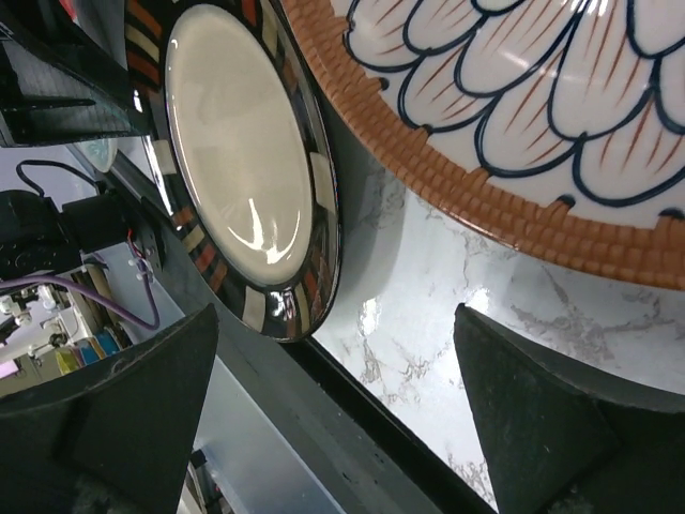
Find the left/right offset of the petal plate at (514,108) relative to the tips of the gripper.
Right by 5 centimetres.
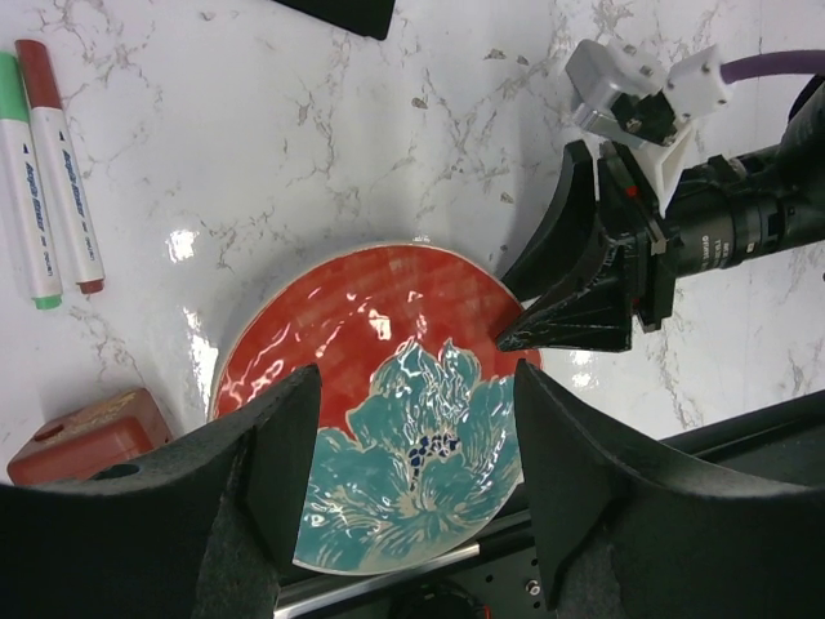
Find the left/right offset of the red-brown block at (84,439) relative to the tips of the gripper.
Left by 15 centimetres.
